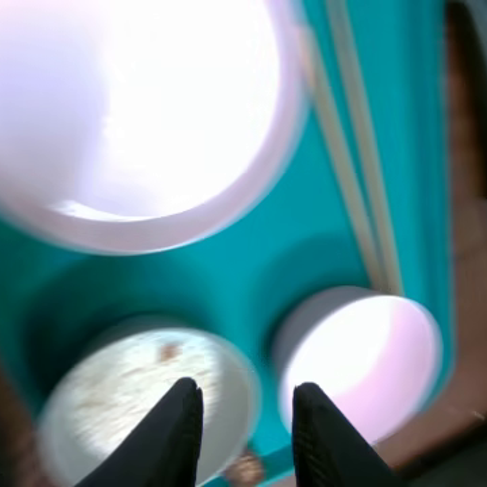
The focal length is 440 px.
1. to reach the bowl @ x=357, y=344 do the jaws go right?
Yes
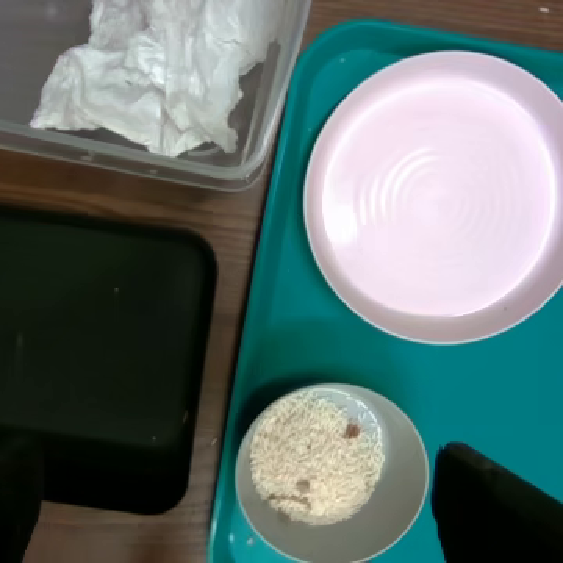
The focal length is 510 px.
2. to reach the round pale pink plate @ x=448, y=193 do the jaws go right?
Yes
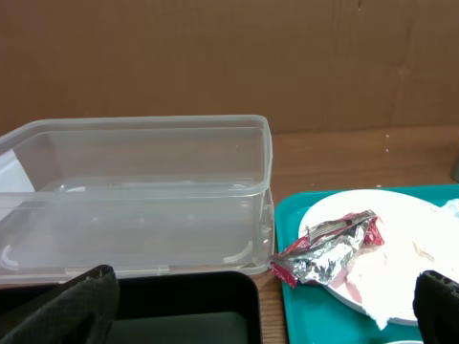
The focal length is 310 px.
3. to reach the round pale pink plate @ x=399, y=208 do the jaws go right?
Yes
